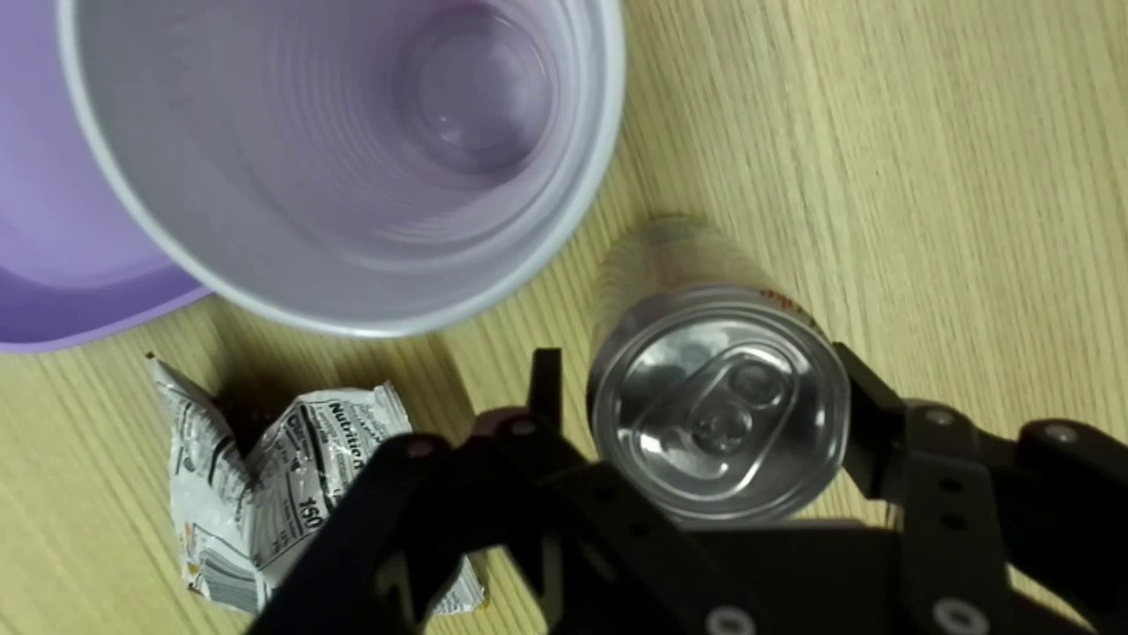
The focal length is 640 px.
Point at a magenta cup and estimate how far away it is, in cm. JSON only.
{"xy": [345, 177], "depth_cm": 16.7}
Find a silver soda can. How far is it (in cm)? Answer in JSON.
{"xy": [719, 433], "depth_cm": 14.0}
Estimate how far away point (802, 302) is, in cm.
23.4
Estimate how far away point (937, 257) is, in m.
0.227
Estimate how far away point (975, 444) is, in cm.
11.2
